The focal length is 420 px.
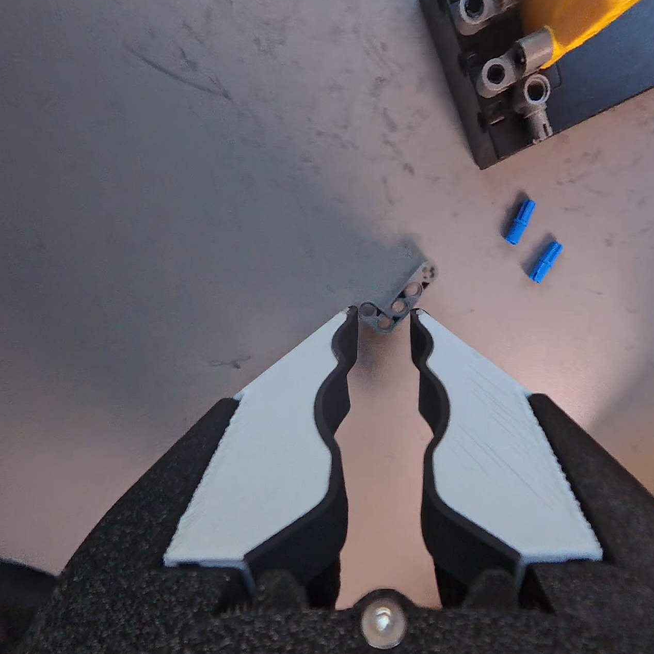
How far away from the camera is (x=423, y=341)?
12.0cm

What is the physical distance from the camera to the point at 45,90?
0.519 feet

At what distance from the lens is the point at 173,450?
0.278 feet

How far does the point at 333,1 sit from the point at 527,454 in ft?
0.483

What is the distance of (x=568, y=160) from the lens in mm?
140

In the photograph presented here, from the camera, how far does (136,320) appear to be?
0.174 meters

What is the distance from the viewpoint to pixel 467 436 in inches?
3.14

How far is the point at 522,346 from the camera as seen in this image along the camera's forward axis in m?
0.157

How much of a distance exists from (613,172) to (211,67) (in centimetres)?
14.2

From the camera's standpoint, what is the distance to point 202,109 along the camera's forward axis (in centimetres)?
15.3

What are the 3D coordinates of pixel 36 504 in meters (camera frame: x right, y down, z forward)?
(-0.124, 0.079, 0.199)

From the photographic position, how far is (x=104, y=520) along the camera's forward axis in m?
0.072

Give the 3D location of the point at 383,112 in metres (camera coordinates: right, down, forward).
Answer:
(0.021, -0.072, 0.145)

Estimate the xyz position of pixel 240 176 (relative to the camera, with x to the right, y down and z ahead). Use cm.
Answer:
(-2.8, -5.2, 15.6)
